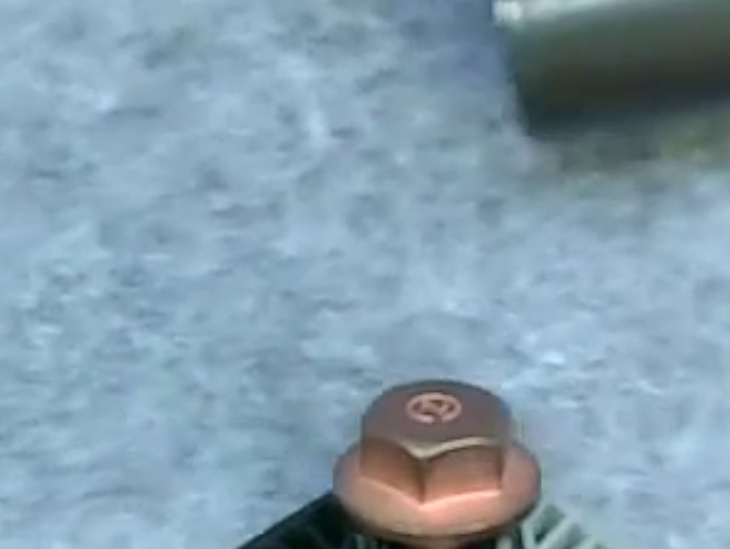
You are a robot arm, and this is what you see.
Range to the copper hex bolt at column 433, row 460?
Seen from the camera, the copper hex bolt at column 433, row 460 lies at a depth of 4.0 inches.

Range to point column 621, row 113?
Seen from the camera, point column 621, row 113 lies at a depth of 3.7 inches.

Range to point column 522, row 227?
Seen from the camera, point column 522, row 227 lies at a depth of 4.3 inches.

